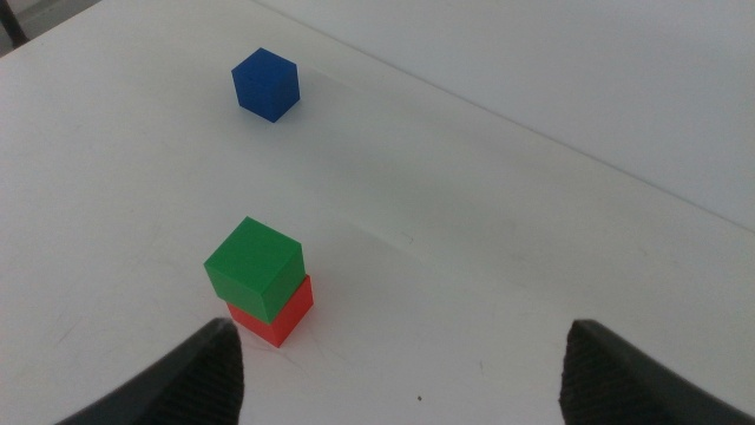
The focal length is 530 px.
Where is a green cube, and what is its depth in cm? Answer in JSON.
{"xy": [254, 266], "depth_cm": 38.6}
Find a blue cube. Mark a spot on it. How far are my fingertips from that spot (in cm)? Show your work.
Where the fingertips would meet: pixel (402, 359), depth ≈ 11.9 cm
Blue cube: pixel (266, 85), depth ≈ 56.8 cm
Forward = object depth - fingertip depth = 56.8 - 11.9 = 44.9 cm
Right of the fingertips ≈ -11.8 cm
Down from the fingertips ≈ -17.0 cm
Distance = √(forward² + right² + down²) = √(44.9² + (-11.8)² + (-17.0)²) = 49.4 cm
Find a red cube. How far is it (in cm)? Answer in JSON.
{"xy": [280, 320], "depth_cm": 42.6}
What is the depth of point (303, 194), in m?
0.551
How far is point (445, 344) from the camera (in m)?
0.462
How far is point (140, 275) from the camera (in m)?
0.488
